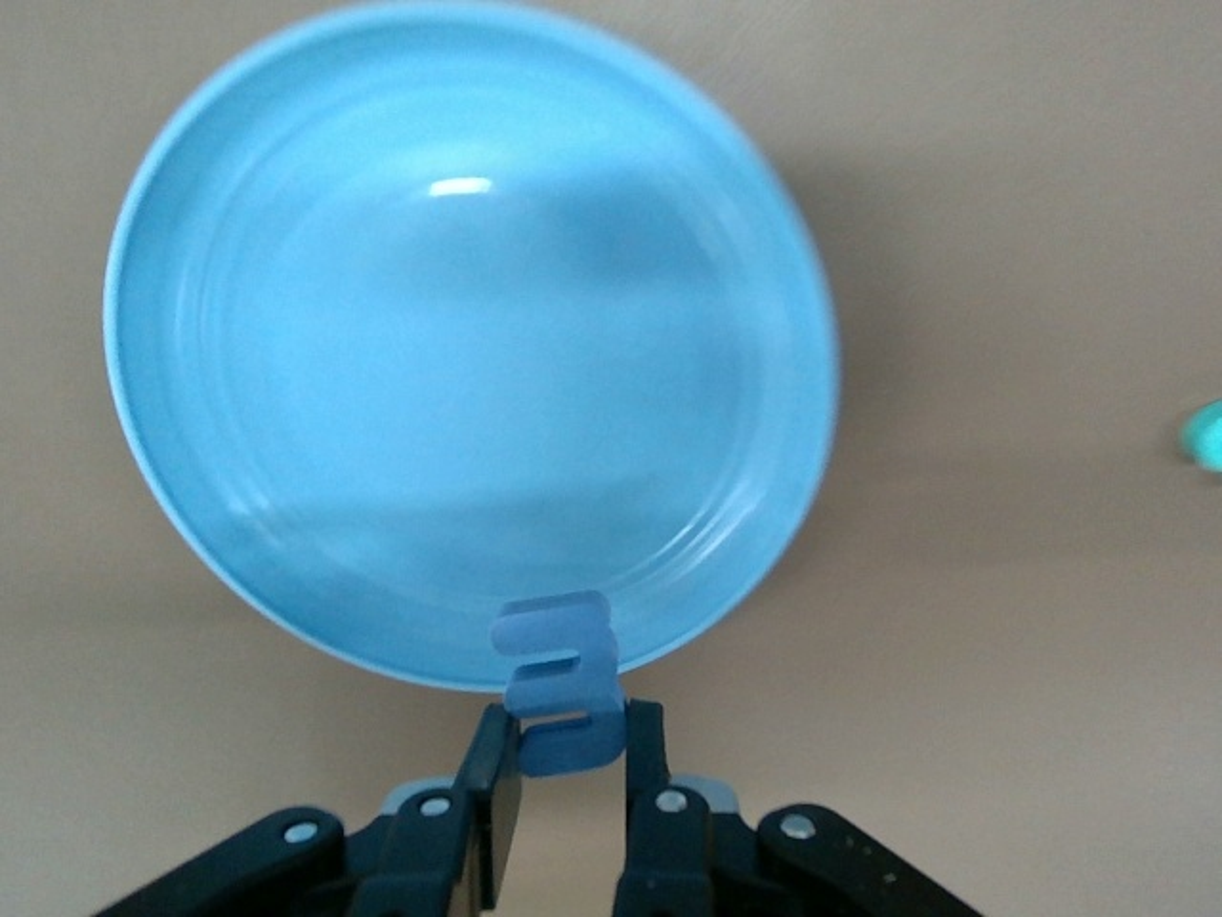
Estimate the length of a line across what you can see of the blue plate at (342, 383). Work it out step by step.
Physical span ~ 19.2 cm
Edges: (113, 396), (825, 288)
Span in the image = sqrt((825 - 113)**2 + (396 - 288)**2) = 720 px
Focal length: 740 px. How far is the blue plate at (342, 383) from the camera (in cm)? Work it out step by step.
Depth = focal length * physical span / span in the image = 740 * 19.2 / 720 = 19.7 cm
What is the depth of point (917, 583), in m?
0.257
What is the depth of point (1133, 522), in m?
0.247
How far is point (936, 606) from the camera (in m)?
0.261
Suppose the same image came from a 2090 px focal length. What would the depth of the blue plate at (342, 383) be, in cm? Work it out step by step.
Depth = focal length * physical span / span in the image = 2090 * 19.2 / 720 = 55.7 cm
